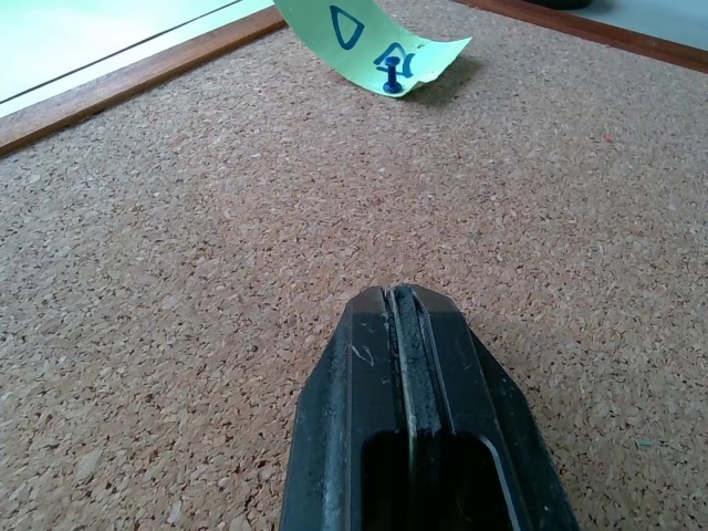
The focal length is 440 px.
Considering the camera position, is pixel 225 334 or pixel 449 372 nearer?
pixel 449 372

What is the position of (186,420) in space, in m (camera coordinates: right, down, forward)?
(-0.036, 0.033, 0.093)

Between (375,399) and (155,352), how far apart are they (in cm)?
6.3

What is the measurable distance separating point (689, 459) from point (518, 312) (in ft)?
0.151

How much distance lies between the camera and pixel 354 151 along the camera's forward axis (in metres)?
0.153

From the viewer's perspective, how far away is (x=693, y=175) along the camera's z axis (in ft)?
0.491

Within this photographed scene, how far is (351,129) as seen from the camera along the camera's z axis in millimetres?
161

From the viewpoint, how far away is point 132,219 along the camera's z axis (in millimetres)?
129

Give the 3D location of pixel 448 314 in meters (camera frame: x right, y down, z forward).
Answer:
(0.018, 0.009, 0.083)

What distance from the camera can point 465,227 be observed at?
13.1cm

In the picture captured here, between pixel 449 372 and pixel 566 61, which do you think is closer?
pixel 449 372

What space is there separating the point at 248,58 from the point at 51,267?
12.7 cm

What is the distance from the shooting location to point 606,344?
0.107 metres

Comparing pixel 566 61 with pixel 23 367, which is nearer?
pixel 23 367

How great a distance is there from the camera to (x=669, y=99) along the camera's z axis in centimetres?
18.0

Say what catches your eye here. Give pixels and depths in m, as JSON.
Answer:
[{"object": "green note", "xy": [371, 42], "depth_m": 0.195}]

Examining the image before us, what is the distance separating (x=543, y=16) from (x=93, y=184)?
22.8 cm

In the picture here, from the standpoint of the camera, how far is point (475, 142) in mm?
158
